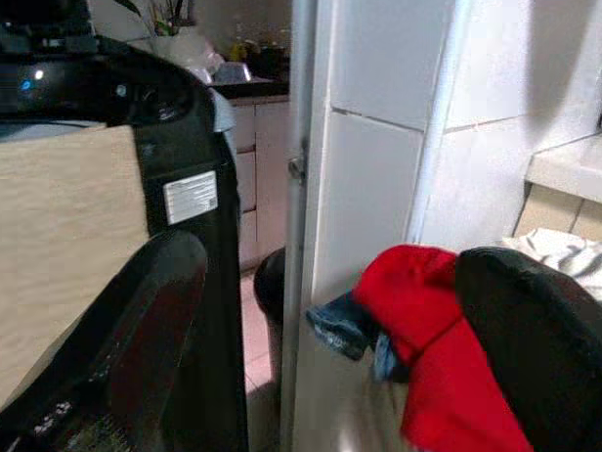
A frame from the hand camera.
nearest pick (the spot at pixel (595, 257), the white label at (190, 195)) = The spot at pixel (595, 257).
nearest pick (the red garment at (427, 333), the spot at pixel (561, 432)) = The spot at pixel (561, 432).
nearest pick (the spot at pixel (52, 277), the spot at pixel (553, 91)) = The spot at pixel (52, 277).
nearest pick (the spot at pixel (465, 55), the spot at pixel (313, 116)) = The spot at pixel (465, 55).
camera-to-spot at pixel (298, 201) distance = 44.7 cm.
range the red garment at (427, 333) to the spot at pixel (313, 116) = 24.0 cm.
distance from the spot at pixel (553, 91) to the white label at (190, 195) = 40.2 cm.
